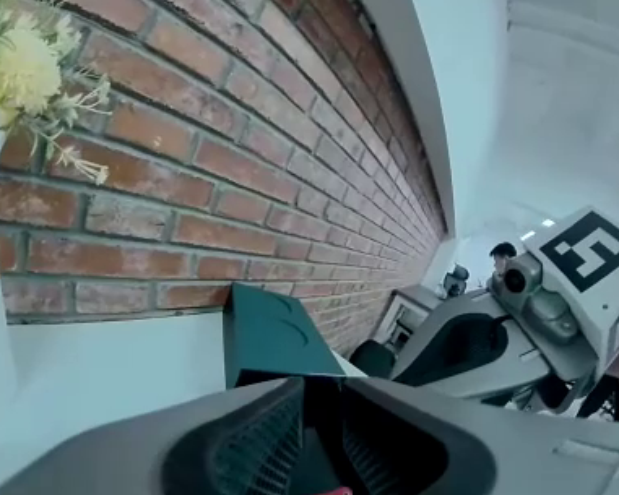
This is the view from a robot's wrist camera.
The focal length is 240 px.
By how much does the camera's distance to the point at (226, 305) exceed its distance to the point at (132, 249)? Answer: Approximately 15.5 centimeters
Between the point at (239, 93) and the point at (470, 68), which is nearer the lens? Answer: The point at (239, 93)
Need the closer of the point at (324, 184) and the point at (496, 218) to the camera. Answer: The point at (324, 184)
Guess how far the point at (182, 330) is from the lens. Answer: Approximately 37.4 centimeters
